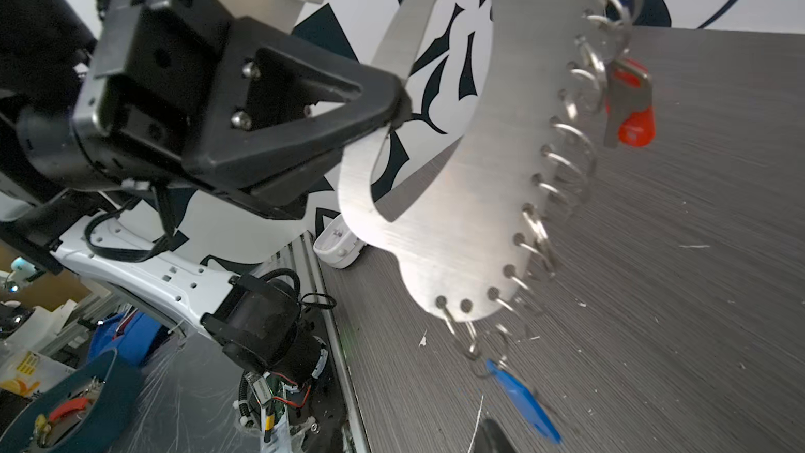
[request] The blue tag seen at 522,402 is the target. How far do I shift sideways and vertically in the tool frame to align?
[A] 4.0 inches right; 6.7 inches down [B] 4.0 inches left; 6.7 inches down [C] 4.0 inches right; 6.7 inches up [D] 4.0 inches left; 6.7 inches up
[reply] A
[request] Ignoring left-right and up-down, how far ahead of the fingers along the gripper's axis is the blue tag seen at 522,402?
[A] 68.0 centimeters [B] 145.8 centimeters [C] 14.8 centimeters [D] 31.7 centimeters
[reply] C
